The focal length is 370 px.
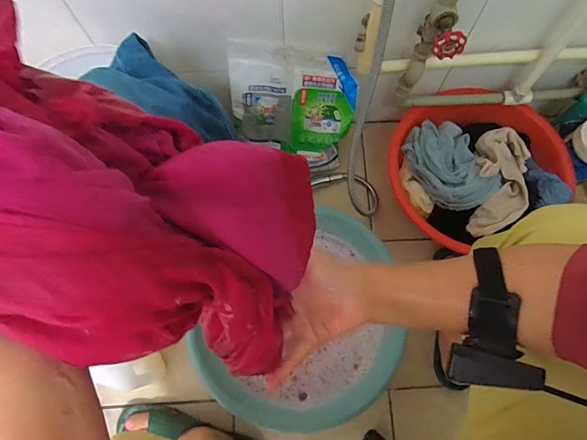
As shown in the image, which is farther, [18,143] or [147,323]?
[147,323]

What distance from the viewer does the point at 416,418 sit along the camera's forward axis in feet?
2.340

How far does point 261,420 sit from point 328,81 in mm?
644

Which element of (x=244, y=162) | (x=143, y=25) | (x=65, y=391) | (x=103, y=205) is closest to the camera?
(x=103, y=205)

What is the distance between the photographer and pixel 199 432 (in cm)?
64.9

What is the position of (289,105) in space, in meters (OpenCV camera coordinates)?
(-0.008, -0.236, 0.765)

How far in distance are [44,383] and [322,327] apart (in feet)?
0.799

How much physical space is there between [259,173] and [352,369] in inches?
20.81

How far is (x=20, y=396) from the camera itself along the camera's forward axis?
184 millimetres

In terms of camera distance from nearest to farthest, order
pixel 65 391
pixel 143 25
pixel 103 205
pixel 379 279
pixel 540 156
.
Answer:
1. pixel 103 205
2. pixel 65 391
3. pixel 379 279
4. pixel 143 25
5. pixel 540 156

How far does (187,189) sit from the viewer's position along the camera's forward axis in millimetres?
233

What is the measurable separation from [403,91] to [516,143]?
0.792ft

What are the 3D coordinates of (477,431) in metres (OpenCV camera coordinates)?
(0.218, 0.250, 0.432)

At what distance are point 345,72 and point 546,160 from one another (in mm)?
463

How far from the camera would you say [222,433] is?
0.669m

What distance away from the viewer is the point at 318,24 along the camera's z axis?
65.4cm

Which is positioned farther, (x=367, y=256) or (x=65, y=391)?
(x=367, y=256)

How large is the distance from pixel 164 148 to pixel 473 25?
0.630m

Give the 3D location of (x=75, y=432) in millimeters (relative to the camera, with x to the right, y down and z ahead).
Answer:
(-115, 112, 201)

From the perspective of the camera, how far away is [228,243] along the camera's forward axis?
259 millimetres

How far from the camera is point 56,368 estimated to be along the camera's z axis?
7.76 inches

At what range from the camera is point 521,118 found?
767 millimetres

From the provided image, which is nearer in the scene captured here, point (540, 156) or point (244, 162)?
point (244, 162)
